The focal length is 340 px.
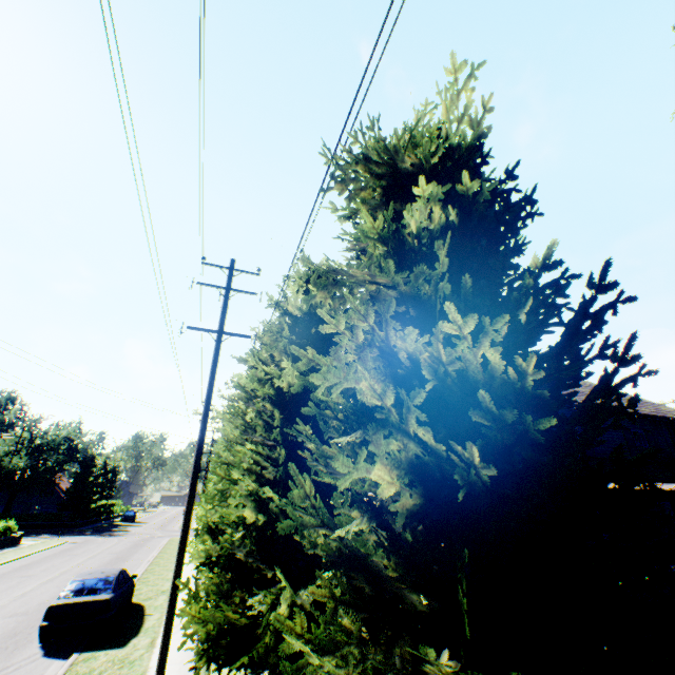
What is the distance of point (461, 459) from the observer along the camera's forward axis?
2.61 meters

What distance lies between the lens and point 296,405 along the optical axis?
7.89 m

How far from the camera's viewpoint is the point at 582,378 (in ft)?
10.8

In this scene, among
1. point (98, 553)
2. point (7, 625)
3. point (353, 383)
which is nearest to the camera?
point (353, 383)

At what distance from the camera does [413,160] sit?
3756 millimetres

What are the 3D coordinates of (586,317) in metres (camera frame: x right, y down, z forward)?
(2.20, -0.17, 2.97)

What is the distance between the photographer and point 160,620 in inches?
472

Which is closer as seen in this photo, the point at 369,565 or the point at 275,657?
the point at 369,565

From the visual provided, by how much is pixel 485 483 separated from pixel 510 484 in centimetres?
57

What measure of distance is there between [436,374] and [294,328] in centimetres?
700

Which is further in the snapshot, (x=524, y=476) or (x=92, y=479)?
(x=92, y=479)

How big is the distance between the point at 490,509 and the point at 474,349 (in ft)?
3.31

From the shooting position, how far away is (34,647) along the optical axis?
10086 mm

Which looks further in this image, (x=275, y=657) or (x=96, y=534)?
(x=96, y=534)

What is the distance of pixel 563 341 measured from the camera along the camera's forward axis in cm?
295

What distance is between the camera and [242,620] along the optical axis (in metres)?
6.09

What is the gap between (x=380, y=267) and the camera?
362cm

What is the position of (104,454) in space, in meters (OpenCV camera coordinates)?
(-39.60, 19.84, 57.47)

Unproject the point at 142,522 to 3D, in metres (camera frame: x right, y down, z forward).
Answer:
(-32.45, 30.87, 56.28)

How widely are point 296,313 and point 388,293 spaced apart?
18.9 ft

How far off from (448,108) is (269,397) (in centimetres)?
679

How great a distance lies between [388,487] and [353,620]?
2.00 m

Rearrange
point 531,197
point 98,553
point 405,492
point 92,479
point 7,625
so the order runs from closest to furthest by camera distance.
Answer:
point 405,492 → point 531,197 → point 7,625 → point 98,553 → point 92,479
